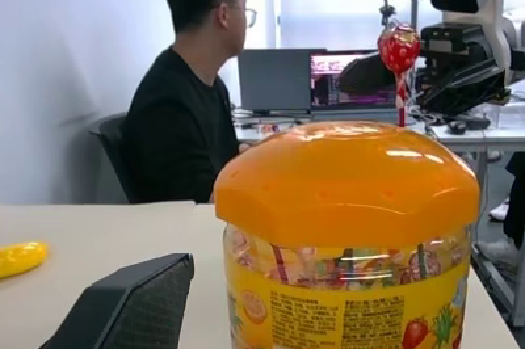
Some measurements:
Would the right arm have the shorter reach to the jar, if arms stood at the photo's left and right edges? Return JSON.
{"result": "yes"}
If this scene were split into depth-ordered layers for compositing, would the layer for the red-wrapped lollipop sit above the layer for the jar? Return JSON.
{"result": "no"}
